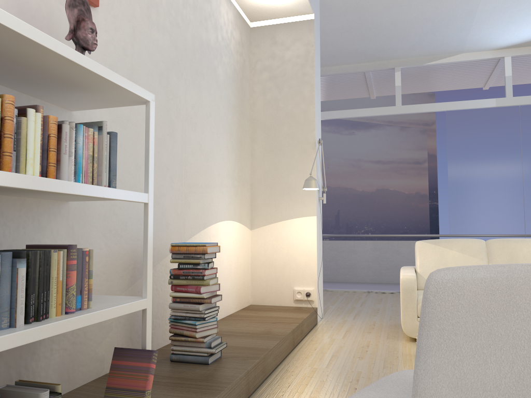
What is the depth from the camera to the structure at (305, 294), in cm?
468.4
